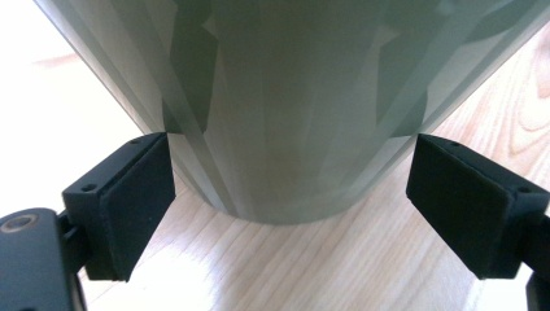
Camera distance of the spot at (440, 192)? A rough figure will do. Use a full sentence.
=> The z-distance from the camera to the spot at (440, 192) is 84 mm.
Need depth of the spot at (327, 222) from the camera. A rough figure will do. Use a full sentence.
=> The estimated depth of the spot at (327, 222) from the camera is 162 mm.
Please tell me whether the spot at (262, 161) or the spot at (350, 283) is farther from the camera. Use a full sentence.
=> Of the two, the spot at (262, 161) and the spot at (350, 283), the farther is the spot at (350, 283).
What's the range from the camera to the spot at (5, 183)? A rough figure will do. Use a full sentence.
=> The spot at (5, 183) has a depth from the camera of 170 mm.
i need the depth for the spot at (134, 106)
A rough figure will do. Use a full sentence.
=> The spot at (134, 106) has a depth from the camera of 91 mm.
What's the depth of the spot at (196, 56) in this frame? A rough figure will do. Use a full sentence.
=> From the viewpoint of this photo, the spot at (196, 56) is 70 mm away.
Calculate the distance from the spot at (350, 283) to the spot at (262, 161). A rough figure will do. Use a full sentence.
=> The vector from the spot at (350, 283) to the spot at (262, 161) has a length of 88 mm.
